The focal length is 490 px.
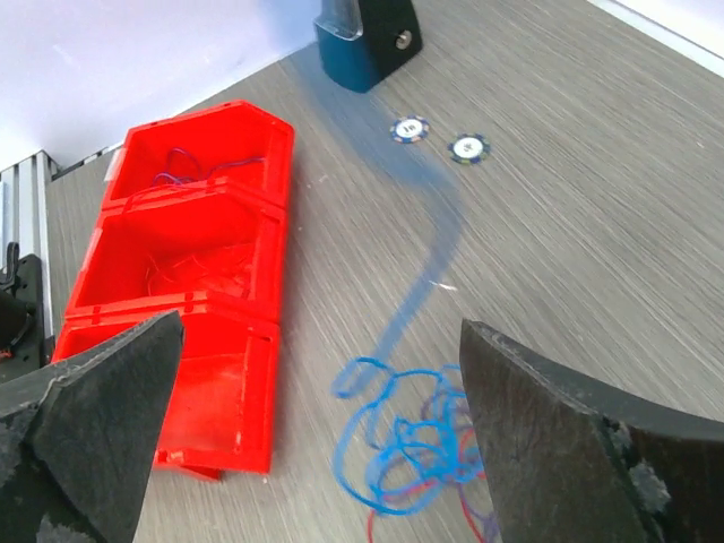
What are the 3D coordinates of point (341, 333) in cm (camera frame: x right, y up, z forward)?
(-1.9, -5.4, 42.6)

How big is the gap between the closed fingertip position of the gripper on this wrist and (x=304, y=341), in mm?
286

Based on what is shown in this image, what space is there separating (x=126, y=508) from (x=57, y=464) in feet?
0.117

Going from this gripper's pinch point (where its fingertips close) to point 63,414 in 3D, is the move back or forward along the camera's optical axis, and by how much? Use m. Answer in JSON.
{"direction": "back", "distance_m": 0.069}

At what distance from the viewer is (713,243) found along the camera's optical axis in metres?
0.396

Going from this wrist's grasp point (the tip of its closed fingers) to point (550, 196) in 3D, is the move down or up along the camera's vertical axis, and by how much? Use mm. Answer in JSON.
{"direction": "up", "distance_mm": 85}

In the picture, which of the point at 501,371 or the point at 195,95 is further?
the point at 195,95

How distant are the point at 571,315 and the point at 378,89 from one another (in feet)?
1.139

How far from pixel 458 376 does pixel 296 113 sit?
0.380 metres

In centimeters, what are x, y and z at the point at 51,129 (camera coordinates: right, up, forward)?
(-45.0, 20.6, 67.3)

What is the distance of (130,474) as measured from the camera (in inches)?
4.30

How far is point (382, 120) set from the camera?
55.6 centimetres

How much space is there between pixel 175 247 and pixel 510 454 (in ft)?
1.490

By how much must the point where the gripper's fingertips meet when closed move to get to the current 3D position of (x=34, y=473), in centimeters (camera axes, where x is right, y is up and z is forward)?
(-3.7, -1.4, -7.7)

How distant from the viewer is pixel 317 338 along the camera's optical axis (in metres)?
0.429

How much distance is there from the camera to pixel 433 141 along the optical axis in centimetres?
51.9

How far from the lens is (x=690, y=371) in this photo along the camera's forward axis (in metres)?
0.351

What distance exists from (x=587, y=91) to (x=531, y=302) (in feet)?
0.820

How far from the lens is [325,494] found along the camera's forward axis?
0.358 m

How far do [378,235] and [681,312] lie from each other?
0.815 feet

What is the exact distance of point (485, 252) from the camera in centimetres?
43.5

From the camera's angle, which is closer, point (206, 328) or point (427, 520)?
point (427, 520)

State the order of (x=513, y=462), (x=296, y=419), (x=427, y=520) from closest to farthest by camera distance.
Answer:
(x=513, y=462), (x=427, y=520), (x=296, y=419)

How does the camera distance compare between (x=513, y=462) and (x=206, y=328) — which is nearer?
(x=513, y=462)

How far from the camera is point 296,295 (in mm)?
457

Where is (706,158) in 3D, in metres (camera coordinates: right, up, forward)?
(0.294, 0.096, 0.437)

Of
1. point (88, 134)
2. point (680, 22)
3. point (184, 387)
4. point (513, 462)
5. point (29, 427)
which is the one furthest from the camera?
point (88, 134)
